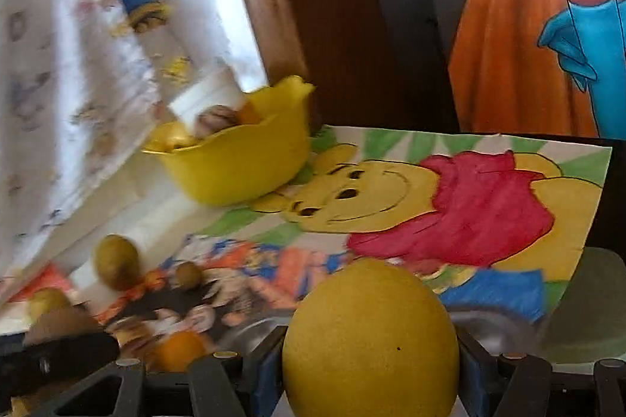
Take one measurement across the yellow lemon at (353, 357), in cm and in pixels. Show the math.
True size: about 4.5 cm
Edges: (282, 357), (459, 357)
Apparent size = 459 - 282 = 177 px
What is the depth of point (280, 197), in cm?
49.6
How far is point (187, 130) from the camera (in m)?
0.487
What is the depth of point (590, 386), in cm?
8.2
